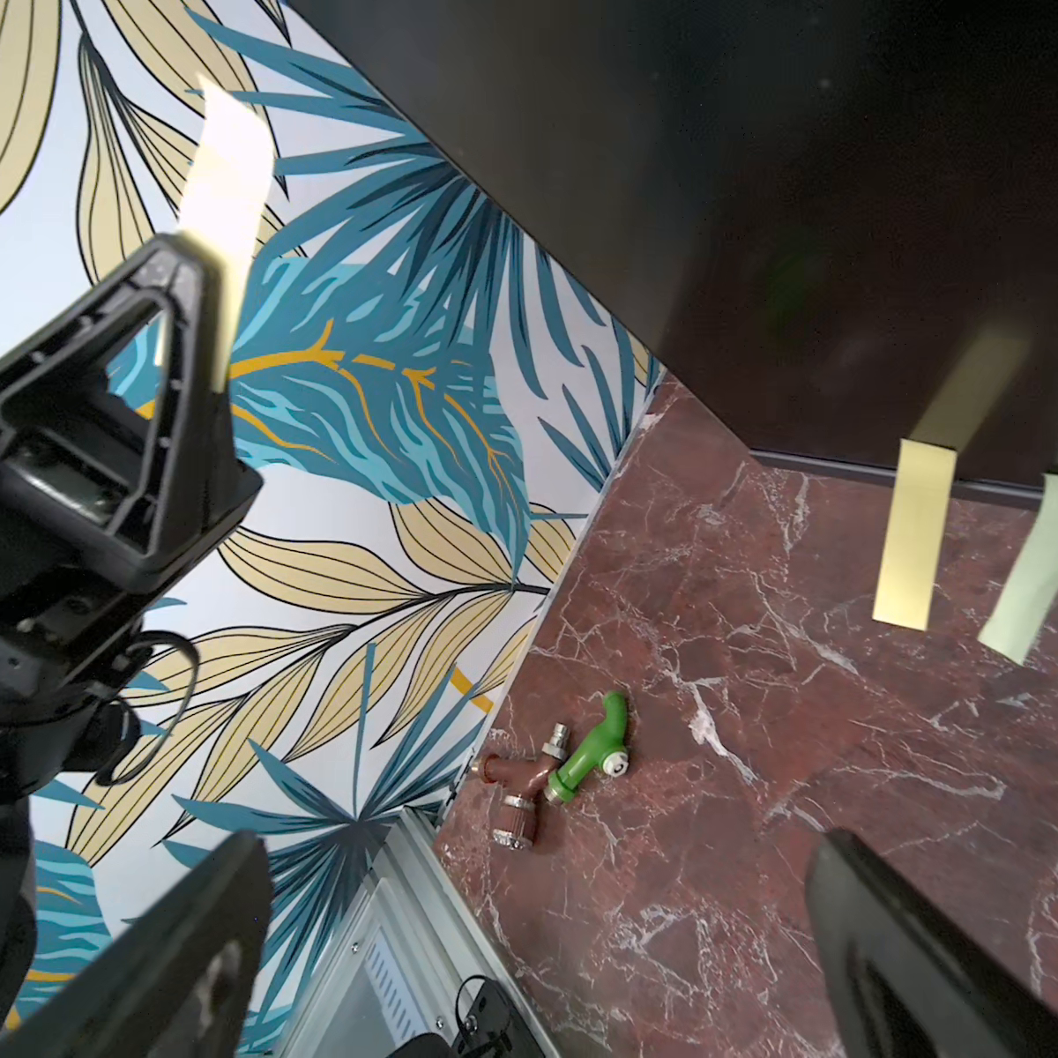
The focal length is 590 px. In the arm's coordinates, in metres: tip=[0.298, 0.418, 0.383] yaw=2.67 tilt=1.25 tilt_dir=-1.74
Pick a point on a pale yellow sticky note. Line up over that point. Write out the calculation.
Pale yellow sticky note: at (923, 460)
Spot straight below the gripper: (1004, 980)
Gap right in the picture: about 0.072 m, ignoring height (the point only appears left of the landing spot because of the viewpoint)
Gap up in the picture: about 0.150 m
Picture right, in the arm's axes = (cos(yaw), sin(yaw)) = (cos(2.67), sin(2.67)) = (-0.891, 0.454)
Picture up, in the arm's axes = (-sin(yaw), cos(yaw)) = (-0.454, -0.891)
Move = gap right * picture right + gap up * picture up = 0.072 * (-0.891, 0.454) + 0.150 * (-0.454, -0.891) = (-0.132, -0.101) m
Target = tip + move = (0.298, 0.418) + (-0.132, -0.101) = (0.166, 0.317) m
Distance to move = sqrt((-0.132)^2 + (-0.101)^2) = 0.166 m
Lined up before moving (within 0.02 m)? 0.166 >= 0.02, so no
